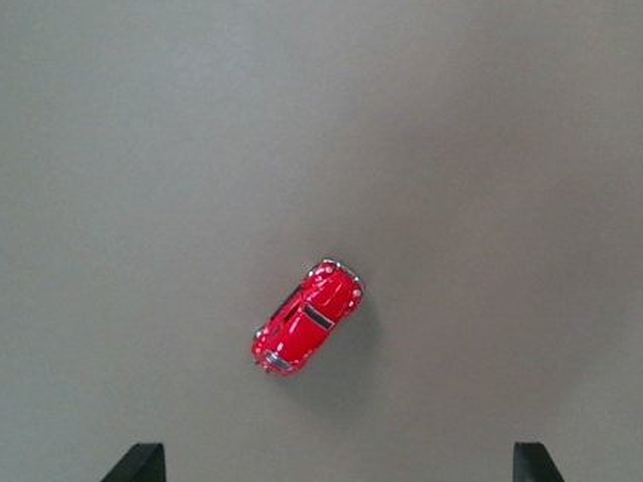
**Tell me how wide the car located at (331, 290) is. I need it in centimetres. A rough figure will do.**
About 5 cm

